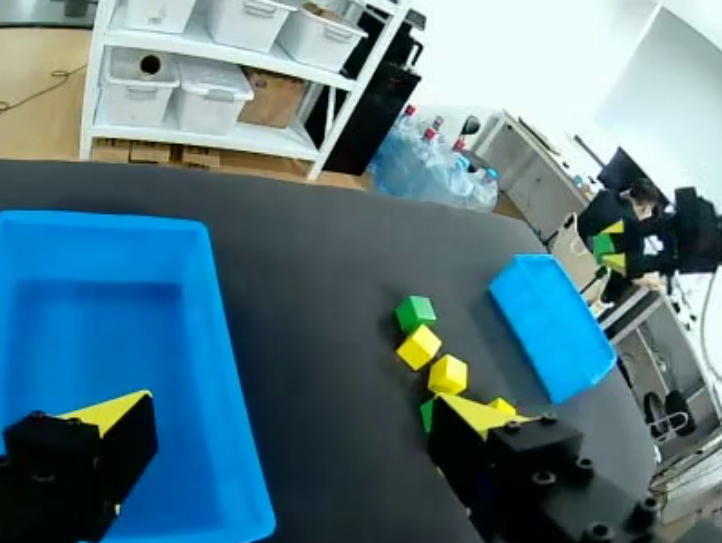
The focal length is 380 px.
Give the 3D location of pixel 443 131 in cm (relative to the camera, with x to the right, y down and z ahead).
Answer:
(60.4, -96.0, 251.4)

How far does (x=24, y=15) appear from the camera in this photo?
4.318ft

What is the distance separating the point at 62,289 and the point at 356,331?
0.919ft

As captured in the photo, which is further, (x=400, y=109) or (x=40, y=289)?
(x=400, y=109)

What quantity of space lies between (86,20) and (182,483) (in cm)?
278.9

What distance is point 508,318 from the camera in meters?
0.553

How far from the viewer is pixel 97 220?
223mm

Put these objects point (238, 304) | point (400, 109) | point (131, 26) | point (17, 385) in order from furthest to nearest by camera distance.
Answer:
point (400, 109), point (131, 26), point (238, 304), point (17, 385)

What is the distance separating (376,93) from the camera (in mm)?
1721

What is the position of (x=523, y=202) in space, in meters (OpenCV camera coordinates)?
(1.349, -0.542, 2.907)

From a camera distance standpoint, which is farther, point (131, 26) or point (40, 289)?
point (131, 26)

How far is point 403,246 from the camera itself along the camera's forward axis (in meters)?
0.540

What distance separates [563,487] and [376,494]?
10.17 inches

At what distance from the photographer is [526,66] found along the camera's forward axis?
2.306 m

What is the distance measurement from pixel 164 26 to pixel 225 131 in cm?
54.8

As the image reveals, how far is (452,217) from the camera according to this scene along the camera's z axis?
27.55 inches

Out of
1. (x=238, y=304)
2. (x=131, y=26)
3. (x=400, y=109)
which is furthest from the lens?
(x=400, y=109)

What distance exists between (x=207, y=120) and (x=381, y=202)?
1.135 metres

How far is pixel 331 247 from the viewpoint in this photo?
45.2 centimetres

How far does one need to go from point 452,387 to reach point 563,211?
8.963 feet

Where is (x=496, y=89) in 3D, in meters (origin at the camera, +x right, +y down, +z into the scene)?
(1.008, -1.252, 2.382)

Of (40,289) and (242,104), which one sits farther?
(242,104)

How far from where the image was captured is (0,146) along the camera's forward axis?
944mm
